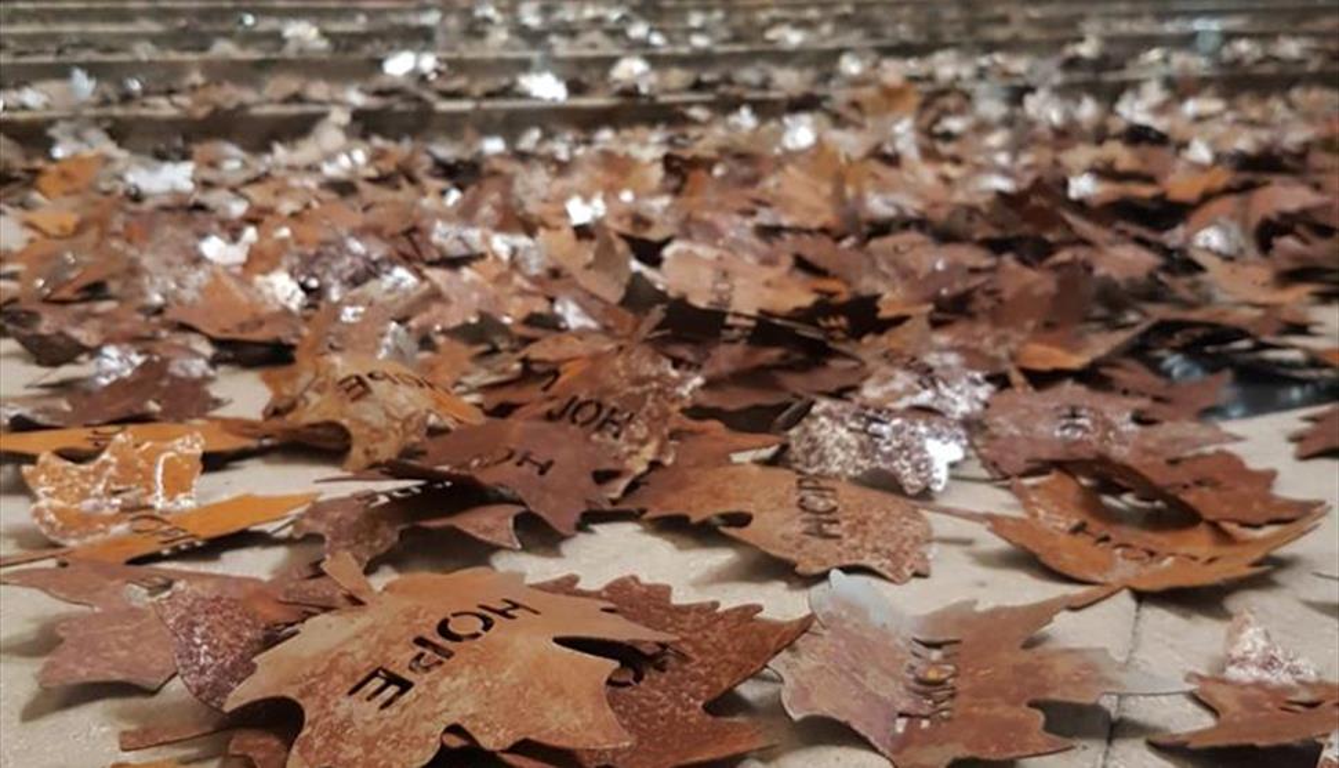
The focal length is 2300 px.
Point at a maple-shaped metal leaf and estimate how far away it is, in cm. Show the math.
Position in the image: (1129, 544)
Edges: (964, 514), (1314, 528)
Size in the image = sqrt((1314 - 964)^2 + (528 - 514)^2) = 350 px
True size ≈ 14.5 cm
Depth = focal length * true size / size in the image = 2300 * 14.5 / 350 = 95.3 cm
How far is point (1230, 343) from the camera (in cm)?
125.4
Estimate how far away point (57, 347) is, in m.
1.211
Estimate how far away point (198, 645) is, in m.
0.801
